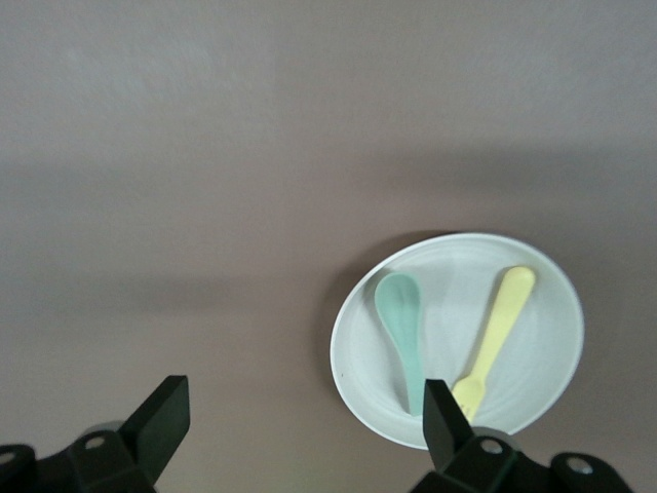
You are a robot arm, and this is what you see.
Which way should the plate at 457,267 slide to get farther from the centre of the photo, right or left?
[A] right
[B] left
A
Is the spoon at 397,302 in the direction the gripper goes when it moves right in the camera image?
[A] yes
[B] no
A
